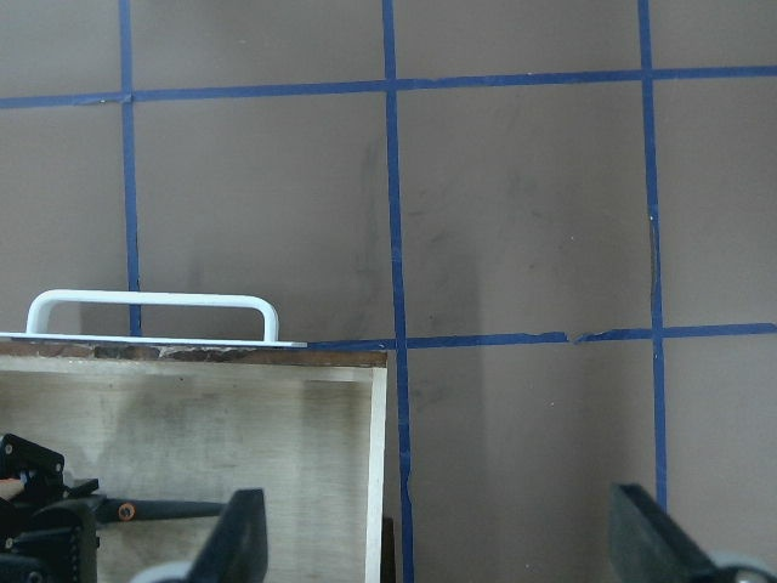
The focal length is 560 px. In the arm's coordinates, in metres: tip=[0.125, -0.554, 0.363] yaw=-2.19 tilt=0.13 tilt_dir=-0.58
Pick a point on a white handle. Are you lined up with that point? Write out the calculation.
White handle: pixel (41, 306)
Going straight down, the gripper lands at: (407, 370)
Error right in the picture ≈ -0.249 m
Error up in the picture ≈ 0.061 m
Picture right, in the arm's axes = (cos(yaw), sin(yaw)) = (cos(-2.19), sin(-2.19)) = (-0.580, -0.814)
Picture up, in the arm's axes = (-sin(yaw), cos(yaw)) = (0.814, -0.580)
Move = error right × picture right + error up × picture up = -0.249 × (-0.580, -0.814) + 0.061 × (0.814, -0.580) = (0.194, 0.167) m
Goal = tip + move = (0.125, -0.554) + (0.194, 0.167) = (0.319, -0.387) m
Length of the move = √(0.194² + 0.167²) = 0.256 m
Lined up (within 0.02 m)? 0.256 ≥ 0.02, so no
